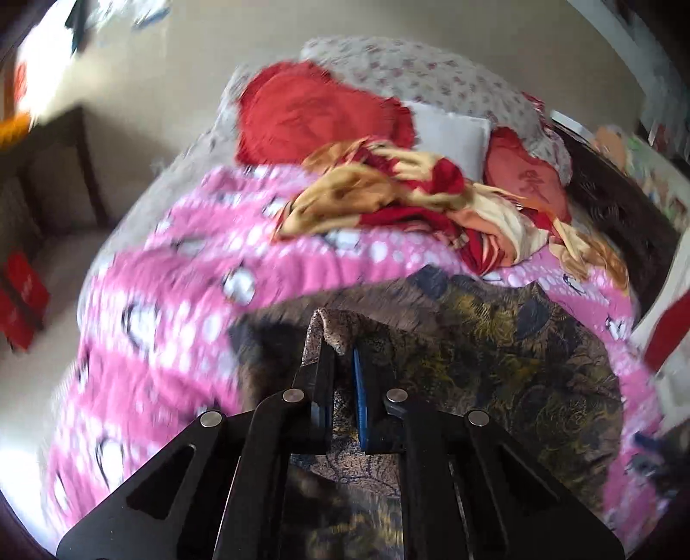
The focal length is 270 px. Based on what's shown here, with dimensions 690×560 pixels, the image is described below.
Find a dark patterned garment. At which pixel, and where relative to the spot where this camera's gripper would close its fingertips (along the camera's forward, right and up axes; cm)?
[509, 358], offset (7.9, 15.9, -3.7)

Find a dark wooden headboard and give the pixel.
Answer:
(616, 211)

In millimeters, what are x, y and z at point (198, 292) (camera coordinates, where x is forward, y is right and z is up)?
(226, -135, -10)

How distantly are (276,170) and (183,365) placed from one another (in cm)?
43.4

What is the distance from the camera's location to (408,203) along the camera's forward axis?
0.290 metres

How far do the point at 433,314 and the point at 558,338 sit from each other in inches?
6.59

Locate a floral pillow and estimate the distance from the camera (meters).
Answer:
[431,73], 0.586 meters

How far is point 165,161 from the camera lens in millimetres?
1029

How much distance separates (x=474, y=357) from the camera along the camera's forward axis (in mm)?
200

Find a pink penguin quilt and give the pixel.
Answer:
(172, 276)

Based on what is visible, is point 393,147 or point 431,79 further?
point 431,79

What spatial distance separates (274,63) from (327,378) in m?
0.858

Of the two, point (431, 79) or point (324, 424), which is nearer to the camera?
point (324, 424)

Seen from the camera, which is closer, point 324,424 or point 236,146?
point 324,424

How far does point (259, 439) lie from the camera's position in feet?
0.205

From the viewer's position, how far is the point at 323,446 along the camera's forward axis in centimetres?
7.0

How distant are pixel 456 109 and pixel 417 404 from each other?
2.861ft

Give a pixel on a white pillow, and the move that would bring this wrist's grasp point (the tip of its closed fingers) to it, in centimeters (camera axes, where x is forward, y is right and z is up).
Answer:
[453,137], offset (47.0, 30.4, 42.8)

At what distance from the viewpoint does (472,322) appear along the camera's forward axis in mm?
223

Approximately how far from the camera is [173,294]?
22.0cm

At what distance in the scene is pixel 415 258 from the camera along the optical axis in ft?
0.918

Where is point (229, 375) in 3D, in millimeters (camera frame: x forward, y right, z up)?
(196, -92, -77)
